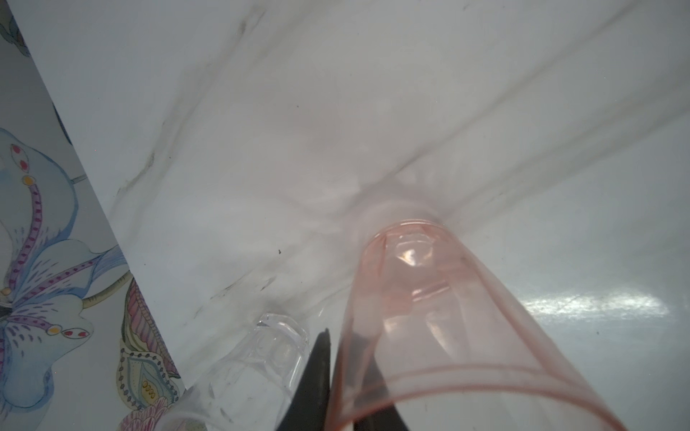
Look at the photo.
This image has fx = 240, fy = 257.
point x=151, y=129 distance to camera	15.4 cm
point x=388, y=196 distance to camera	13.0 cm
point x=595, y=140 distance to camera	10.3 cm
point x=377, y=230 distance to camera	13.7 cm
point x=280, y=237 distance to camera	15.4 cm
